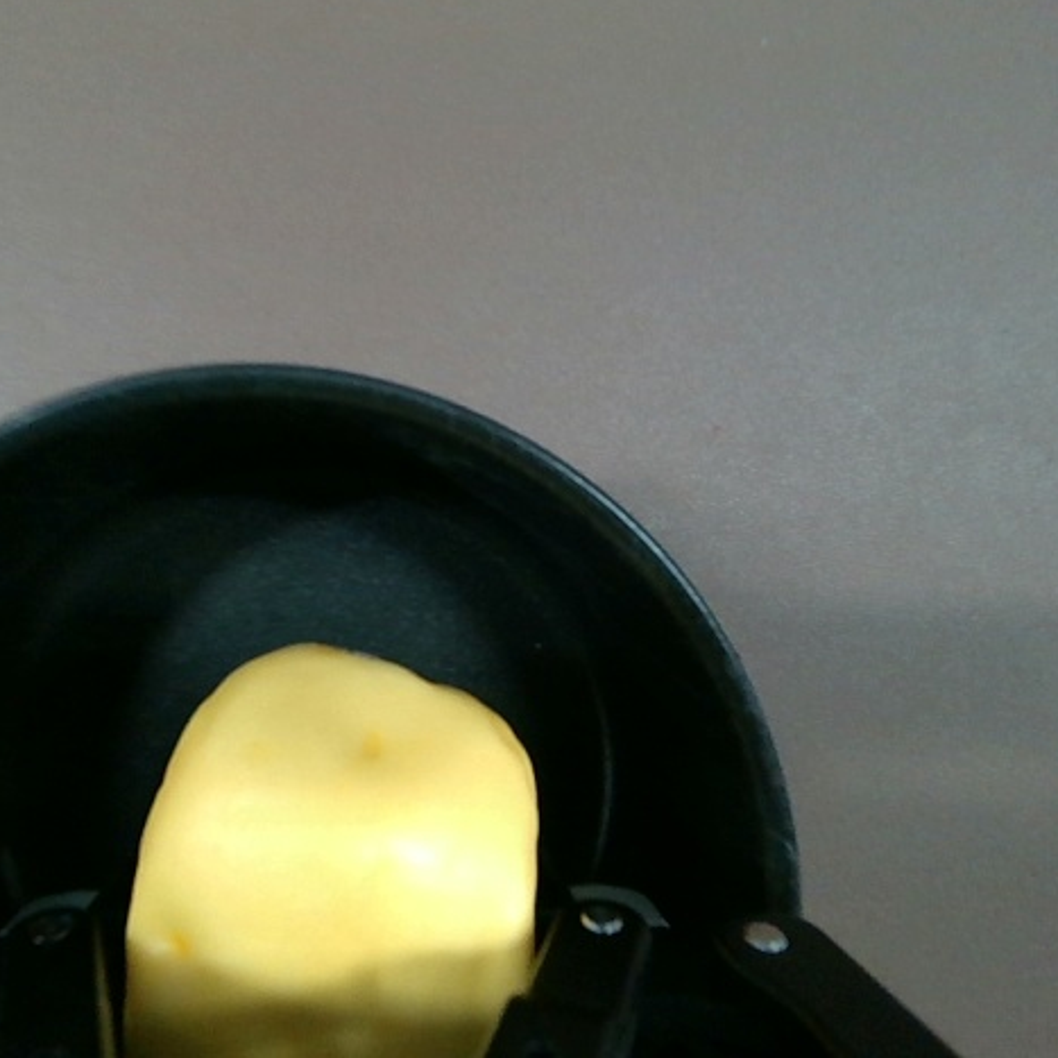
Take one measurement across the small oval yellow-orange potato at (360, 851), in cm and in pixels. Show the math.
Real size ≈ 5.6 cm
Opposite edges: (139, 851), (535, 851)
Size in the image = 535 - 139 = 396 px
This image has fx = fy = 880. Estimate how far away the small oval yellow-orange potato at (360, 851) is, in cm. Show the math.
Distance = focal length · real size / size in the image = 880 · 5.6 / 396 = 12.4 cm
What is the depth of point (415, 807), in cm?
11.9
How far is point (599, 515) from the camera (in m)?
0.13
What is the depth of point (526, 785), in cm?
13.1
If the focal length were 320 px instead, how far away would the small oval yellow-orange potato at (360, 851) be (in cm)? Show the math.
Distance = focal length · real size / size in the image = 320 · 5.6 / 396 = 4.5 cm
